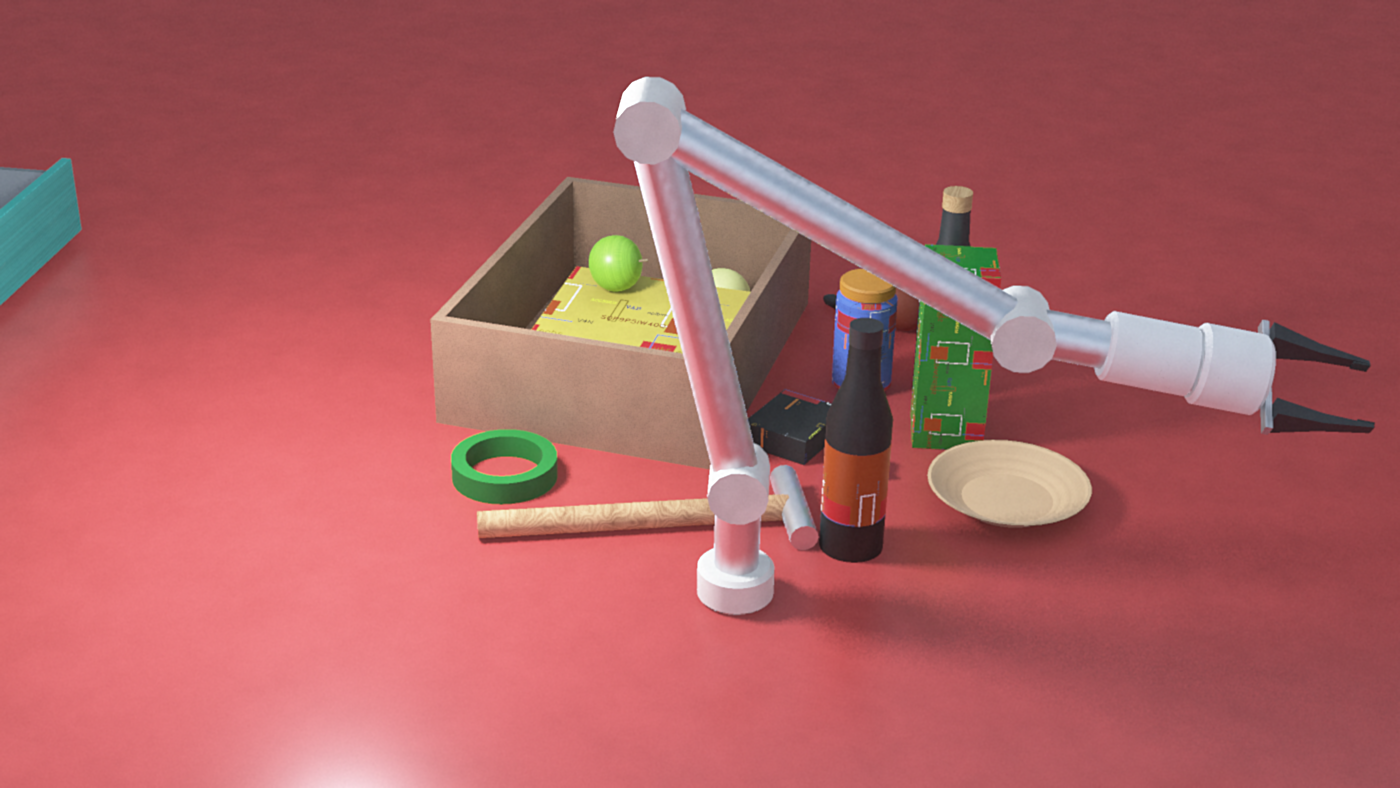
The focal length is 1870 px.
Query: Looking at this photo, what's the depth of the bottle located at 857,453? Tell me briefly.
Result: Maybe 5.5 ft.
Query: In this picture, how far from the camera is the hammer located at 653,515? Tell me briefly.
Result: Somewhere near 5.8 ft.
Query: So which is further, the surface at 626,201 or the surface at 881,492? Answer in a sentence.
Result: The more distant is the surface at 626,201.
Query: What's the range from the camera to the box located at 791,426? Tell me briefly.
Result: Roughly 6.2 ft from the viewpoint.
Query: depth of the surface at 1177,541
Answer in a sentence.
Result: I'd estimate 5.8 ft.
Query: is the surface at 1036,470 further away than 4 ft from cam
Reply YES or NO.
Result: YES
